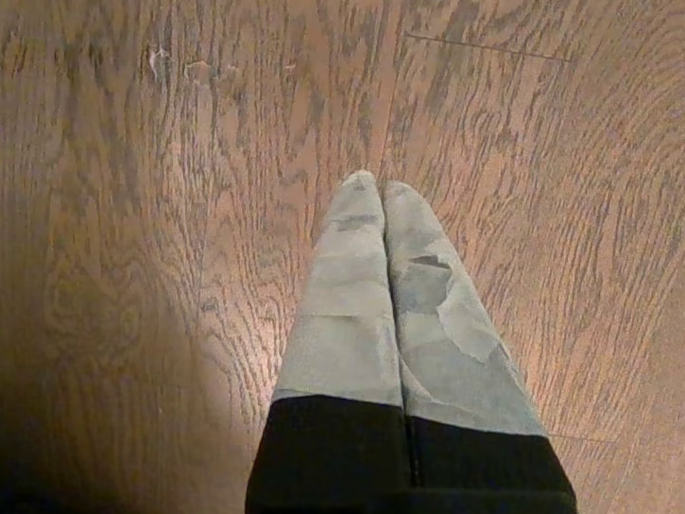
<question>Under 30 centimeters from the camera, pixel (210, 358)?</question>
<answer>no</answer>
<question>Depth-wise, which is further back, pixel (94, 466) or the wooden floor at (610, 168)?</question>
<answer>pixel (94, 466)</answer>
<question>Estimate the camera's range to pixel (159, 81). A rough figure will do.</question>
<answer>46 centimeters</answer>
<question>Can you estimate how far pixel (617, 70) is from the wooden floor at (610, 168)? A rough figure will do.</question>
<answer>8 centimeters</answer>
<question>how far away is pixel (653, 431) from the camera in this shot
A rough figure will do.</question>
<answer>61 centimeters</answer>
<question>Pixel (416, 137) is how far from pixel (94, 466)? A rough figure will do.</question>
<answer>44 centimeters</answer>
